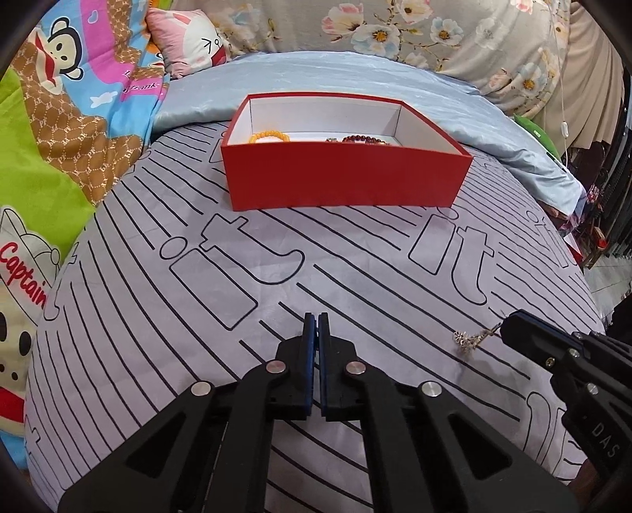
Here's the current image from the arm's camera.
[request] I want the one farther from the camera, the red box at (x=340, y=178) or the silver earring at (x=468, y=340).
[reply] the red box
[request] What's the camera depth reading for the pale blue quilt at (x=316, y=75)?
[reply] 503 millimetres
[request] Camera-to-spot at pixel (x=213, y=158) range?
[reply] 270 millimetres
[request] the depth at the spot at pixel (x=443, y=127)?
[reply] 355 millimetres
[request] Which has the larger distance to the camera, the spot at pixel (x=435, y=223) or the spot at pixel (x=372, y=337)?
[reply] the spot at pixel (x=435, y=223)
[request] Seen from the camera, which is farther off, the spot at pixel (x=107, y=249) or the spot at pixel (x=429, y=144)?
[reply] the spot at pixel (x=429, y=144)
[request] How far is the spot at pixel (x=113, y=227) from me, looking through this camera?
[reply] 188 millimetres
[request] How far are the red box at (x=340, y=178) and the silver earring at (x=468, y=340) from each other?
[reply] 164 millimetres
